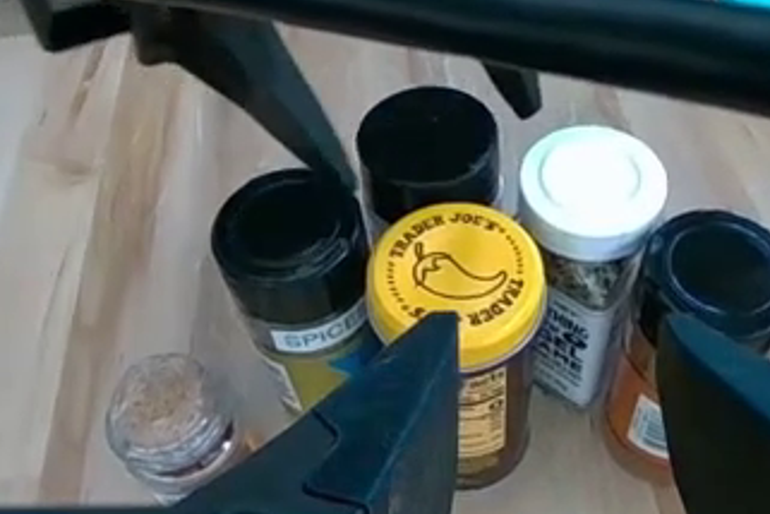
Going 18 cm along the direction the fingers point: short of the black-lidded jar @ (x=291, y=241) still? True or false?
false
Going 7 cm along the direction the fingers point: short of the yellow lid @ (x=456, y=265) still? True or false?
true
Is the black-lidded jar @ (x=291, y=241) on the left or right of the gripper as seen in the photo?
left
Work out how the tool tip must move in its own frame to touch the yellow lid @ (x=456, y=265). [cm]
left by 2.0 cm; down by 3.2 cm; forward by 9.9 cm
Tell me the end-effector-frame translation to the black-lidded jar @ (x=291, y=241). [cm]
left by 6.7 cm; down by 3.0 cm; forward by 10.9 cm
